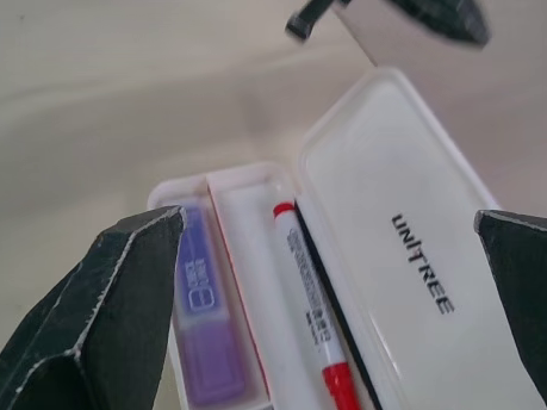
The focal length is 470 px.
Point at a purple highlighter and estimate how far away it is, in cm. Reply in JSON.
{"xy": [210, 351], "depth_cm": 22.1}
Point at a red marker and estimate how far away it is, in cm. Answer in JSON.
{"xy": [337, 374], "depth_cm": 22.3}
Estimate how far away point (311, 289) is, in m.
0.249
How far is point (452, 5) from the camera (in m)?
0.234
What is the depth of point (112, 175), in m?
0.295
